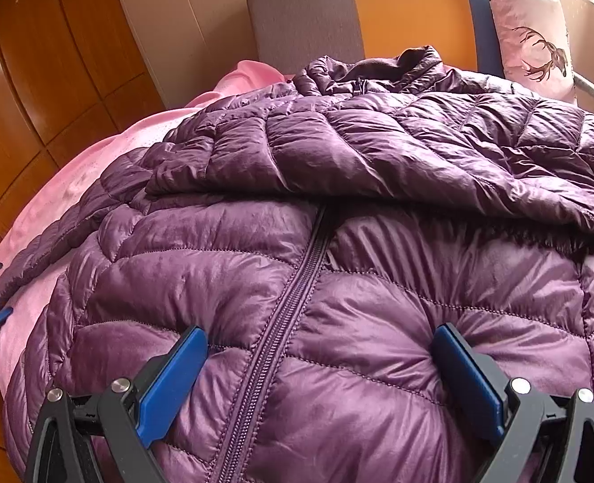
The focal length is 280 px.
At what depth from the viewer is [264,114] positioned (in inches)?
7.91

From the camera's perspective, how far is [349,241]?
114 mm

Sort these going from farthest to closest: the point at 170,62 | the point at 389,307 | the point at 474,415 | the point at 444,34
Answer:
1. the point at 170,62
2. the point at 444,34
3. the point at 389,307
4. the point at 474,415

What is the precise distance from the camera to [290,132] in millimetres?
160

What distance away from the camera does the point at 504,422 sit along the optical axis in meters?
0.04

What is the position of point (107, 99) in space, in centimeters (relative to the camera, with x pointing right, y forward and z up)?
(-94.7, 97.2, 70.0)

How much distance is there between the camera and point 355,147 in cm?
13.9

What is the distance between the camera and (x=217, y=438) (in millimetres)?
68

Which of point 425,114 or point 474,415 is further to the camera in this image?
point 425,114

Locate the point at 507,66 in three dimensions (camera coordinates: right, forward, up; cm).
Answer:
(59.8, 49.8, 52.9)

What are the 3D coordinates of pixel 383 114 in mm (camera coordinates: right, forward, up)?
(55, 159, 84)

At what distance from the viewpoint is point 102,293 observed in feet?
0.42

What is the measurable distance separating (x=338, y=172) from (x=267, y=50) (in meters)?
0.90

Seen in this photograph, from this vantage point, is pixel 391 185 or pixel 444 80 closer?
pixel 391 185

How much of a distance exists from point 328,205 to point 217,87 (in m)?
0.75

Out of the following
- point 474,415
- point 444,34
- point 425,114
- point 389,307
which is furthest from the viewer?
point 444,34

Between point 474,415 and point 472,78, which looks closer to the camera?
point 474,415

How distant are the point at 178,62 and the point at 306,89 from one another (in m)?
1.30

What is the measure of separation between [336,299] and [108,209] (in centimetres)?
22.7

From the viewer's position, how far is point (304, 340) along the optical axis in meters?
0.09

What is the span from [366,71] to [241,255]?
0.28 m

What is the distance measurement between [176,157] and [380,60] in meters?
0.26

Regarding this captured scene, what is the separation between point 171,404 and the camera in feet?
0.23
